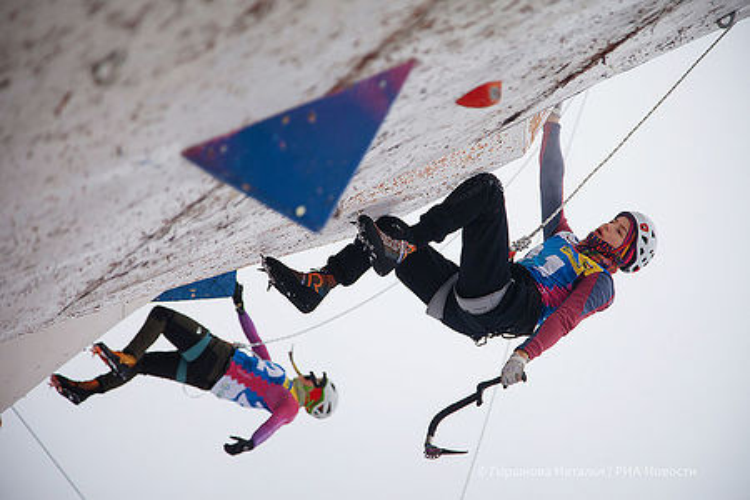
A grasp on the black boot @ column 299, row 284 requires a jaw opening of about 0.1m.
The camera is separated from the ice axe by 2.5m.
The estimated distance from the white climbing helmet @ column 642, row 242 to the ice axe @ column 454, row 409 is 1.0m.
